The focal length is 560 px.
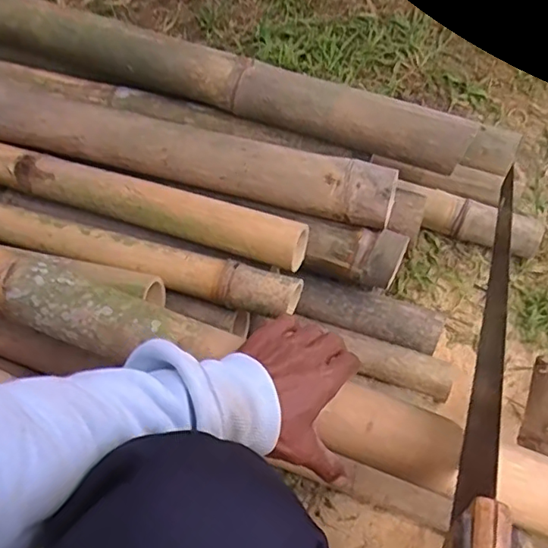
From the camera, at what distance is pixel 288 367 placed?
1.419ft

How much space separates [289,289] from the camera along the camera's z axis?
555 mm

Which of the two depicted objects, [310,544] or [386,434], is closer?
[310,544]

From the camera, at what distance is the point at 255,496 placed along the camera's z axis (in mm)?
268

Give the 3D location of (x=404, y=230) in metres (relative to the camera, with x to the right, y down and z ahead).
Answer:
(0.142, -0.047, 0.617)

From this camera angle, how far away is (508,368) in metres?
0.67

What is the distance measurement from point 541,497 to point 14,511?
38.0 centimetres

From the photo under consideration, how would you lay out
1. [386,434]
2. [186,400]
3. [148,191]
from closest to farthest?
[186,400] → [386,434] → [148,191]

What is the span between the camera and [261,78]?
0.64 metres

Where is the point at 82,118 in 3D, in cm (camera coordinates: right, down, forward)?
(-21.7, -17.5, 62.0)

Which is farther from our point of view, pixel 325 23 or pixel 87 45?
pixel 325 23

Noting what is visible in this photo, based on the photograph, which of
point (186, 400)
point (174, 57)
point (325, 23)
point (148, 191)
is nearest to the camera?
point (186, 400)

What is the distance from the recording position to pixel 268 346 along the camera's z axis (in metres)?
0.45

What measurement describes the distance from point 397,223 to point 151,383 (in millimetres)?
356

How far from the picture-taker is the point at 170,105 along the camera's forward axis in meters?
0.71

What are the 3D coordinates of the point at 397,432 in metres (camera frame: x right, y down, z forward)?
(0.100, 0.129, 0.455)

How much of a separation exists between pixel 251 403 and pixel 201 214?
24.9cm

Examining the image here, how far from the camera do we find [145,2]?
884 mm

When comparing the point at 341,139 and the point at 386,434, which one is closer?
the point at 386,434

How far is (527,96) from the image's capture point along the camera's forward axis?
2.751 ft

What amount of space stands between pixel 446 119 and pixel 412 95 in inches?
10.14

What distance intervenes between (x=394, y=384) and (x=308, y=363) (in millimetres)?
229

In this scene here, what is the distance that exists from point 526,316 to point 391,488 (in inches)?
11.06
